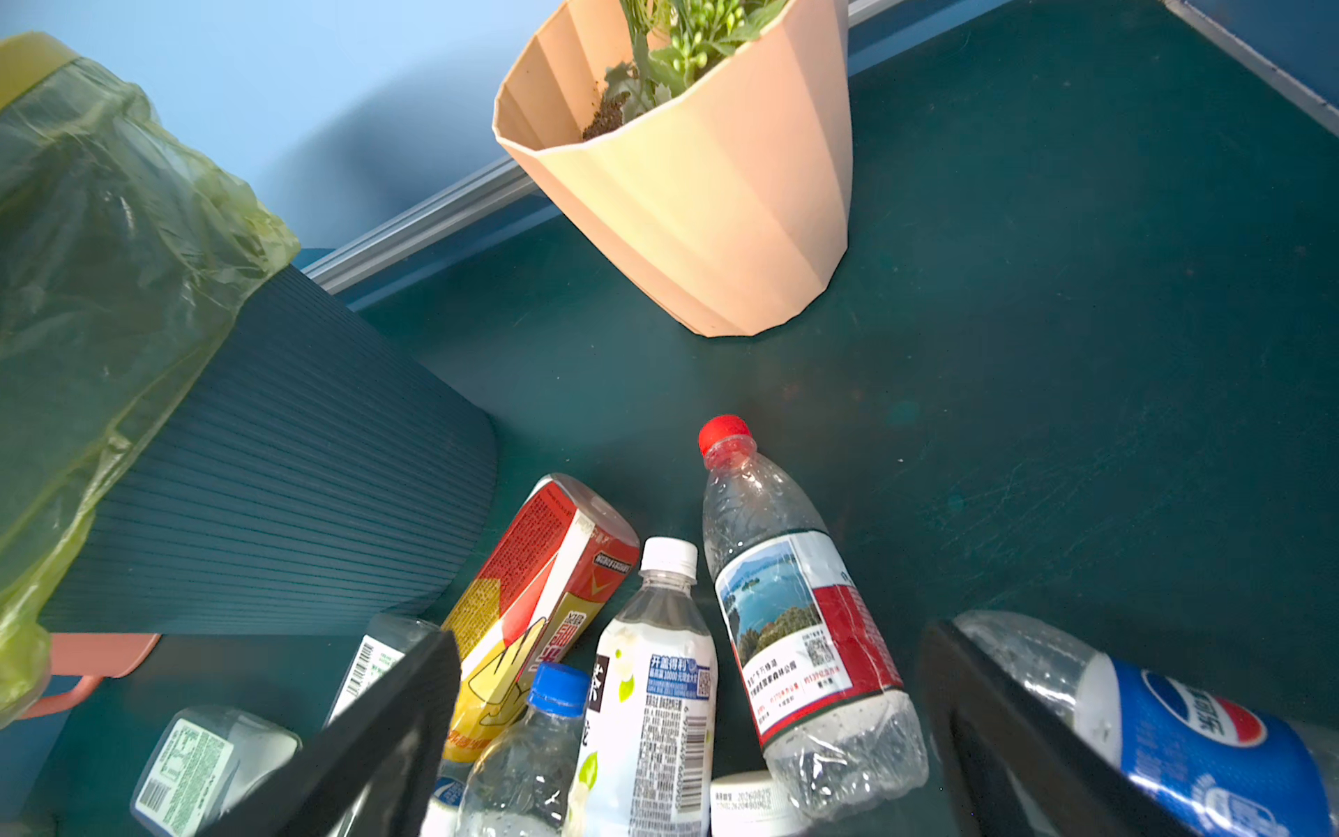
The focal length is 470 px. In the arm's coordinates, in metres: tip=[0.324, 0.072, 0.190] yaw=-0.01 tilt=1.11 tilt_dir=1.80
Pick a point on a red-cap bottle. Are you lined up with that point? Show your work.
Red-cap bottle: at (790, 616)
Spot straight below the gripper: (791, 687)
Gap right in the image ≈ 0.003 m
Gap up in the image ≈ 0.023 m
Image right, in the arm's axes = (cos(yaw), sin(yaw)) = (cos(-0.01), sin(-0.01)) = (1.000, -0.010)
Image up, in the arm's axes = (-sin(yaw), cos(yaw)) = (0.010, 1.000)
Move = gap right × image right + gap up × image up = 0.003 × (1.000, -0.010) + 0.023 × (0.010, 1.000) = (0.003, 0.023) m
Goal = tip + move = (0.324, 0.072) + (0.003, 0.023) = (0.327, 0.095) m
Distance to move = √(0.003² + 0.023²) = 0.023 m
Lined up (within 0.02 m)? 0.023 ≥ 0.02, so no
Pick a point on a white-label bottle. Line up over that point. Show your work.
White-label bottle: at (653, 674)
Spot straight below the gripper: (791, 687)
Gap right in the image ≈ -0.063 m
Gap up in the image ≈ 0.007 m
Image right, in the arm's axes = (cos(yaw), sin(yaw)) = (cos(-0.01), sin(-0.01)) = (1.000, -0.010)
Image up, in the arm's axes = (-sin(yaw), cos(yaw)) = (0.010, 1.000)
Move = gap right × image right + gap up × image up = -0.063 × (1.000, -0.010) + 0.007 × (0.010, 1.000) = (-0.063, 0.008) m
Goal = tip + move = (0.324, 0.072) + (-0.063, 0.008) = (0.261, 0.080) m
Distance to move = √((-0.063)² + 0.008²) = 0.064 m
Lined up before moving (within 0.02 m)? 0.064 ≥ 0.02, so no
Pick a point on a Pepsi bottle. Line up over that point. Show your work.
Pepsi bottle: at (1194, 731)
Spot straight below the gripper: (791, 687)
Gap right in the image ≈ 0.114 m
Gap up in the image ≈ -0.014 m
Image right, in the arm's axes = (cos(yaw), sin(yaw)) = (cos(-0.01), sin(-0.01)) = (1.000, -0.010)
Image up, in the arm's axes = (-sin(yaw), cos(yaw)) = (0.010, 1.000)
Move = gap right × image right + gap up × image up = 0.114 × (1.000, -0.010) + (-0.014) × (0.010, 1.000) = (0.114, -0.015) m
Goal = tip + move = (0.324, 0.072) + (0.114, -0.015) = (0.438, 0.057) m
Distance to move = √(0.114² + (-0.015)²) = 0.115 m
Lined up before moving (within 0.02 m)? 0.115 ≥ 0.02, so no
